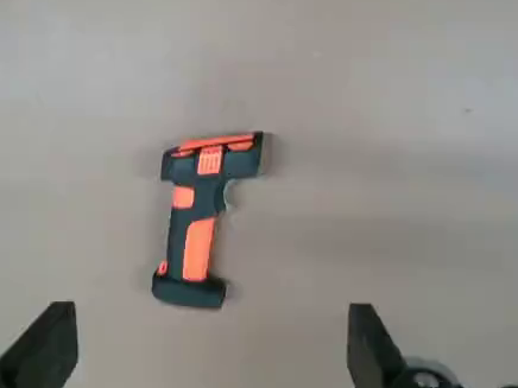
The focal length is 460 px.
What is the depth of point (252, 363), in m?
0.522
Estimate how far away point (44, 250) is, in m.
0.512
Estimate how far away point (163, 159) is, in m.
0.457
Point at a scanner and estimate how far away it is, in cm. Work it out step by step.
Pixel: (202, 217)
Opposite edges: (180, 305), (217, 137)
Apparent size = √((217 - 180)² + (305 - 137)²) = 172 px
True size ≈ 18.1 cm
Depth = focal length · true size / apparent size = 460 · 18.1 / 172 = 48.4 cm
